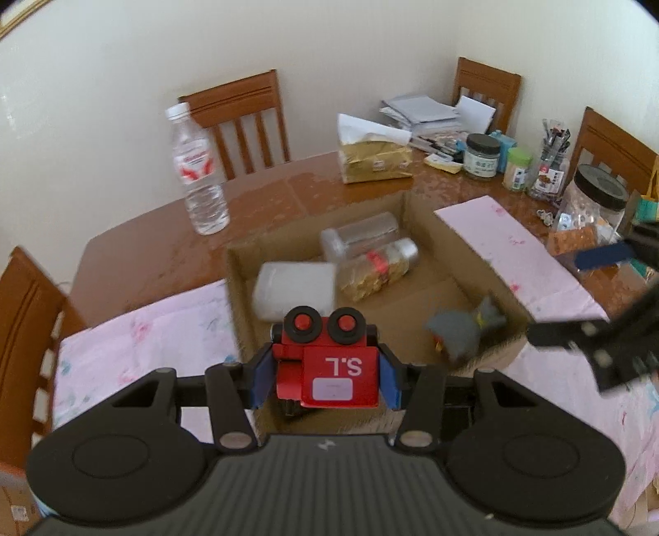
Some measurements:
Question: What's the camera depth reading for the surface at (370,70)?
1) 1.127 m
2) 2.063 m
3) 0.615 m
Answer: 1

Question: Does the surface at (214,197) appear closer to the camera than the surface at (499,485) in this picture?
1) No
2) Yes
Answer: 1

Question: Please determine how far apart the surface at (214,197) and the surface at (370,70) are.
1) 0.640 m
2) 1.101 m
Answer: 2

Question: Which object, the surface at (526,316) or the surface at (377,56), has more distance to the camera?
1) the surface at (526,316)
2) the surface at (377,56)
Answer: 2

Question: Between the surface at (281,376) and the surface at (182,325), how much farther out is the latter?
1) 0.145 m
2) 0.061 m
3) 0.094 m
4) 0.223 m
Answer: 4

